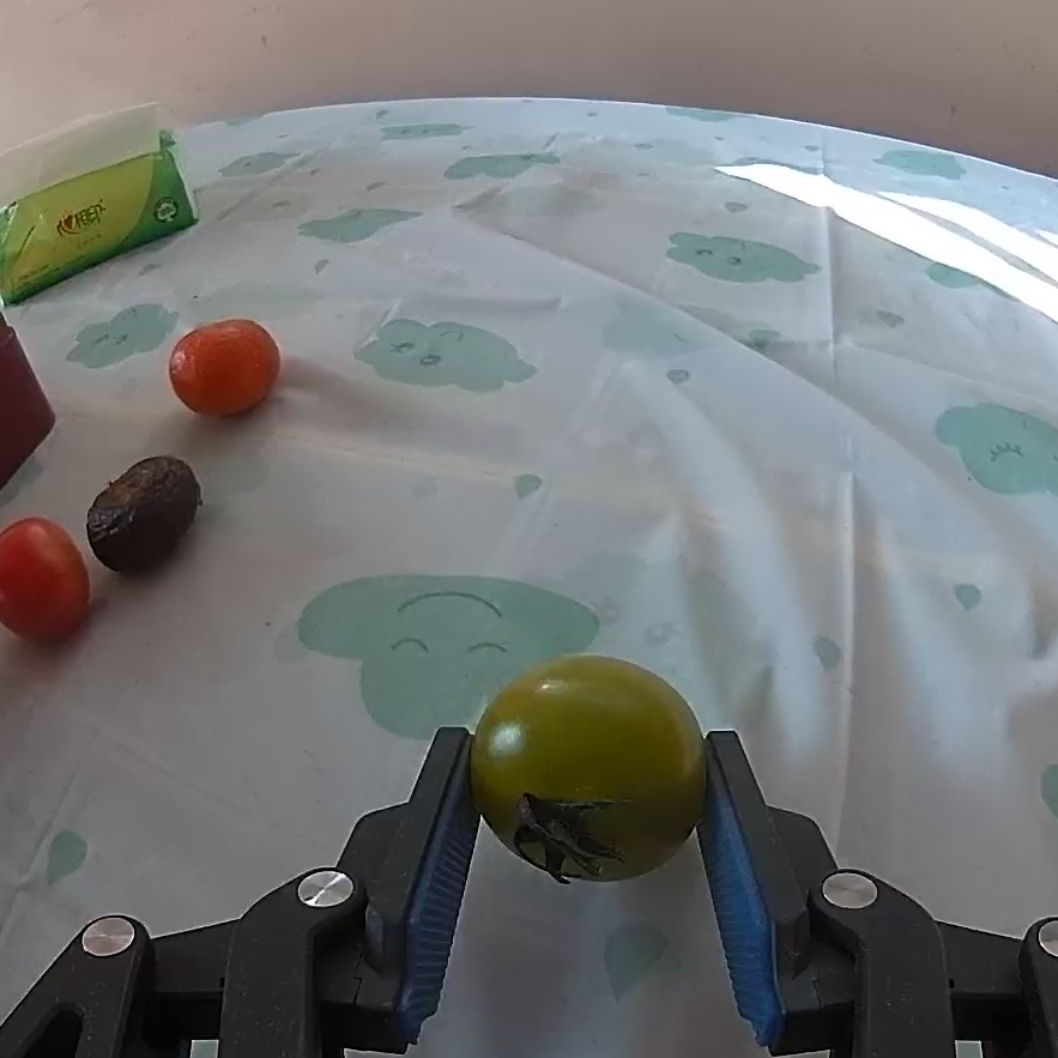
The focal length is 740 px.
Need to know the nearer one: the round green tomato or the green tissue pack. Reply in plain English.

Looking at the round green tomato and the green tissue pack, what sits nearer the lens is the round green tomato.

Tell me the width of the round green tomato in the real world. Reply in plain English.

The round green tomato is roughly 1.4 inches across.

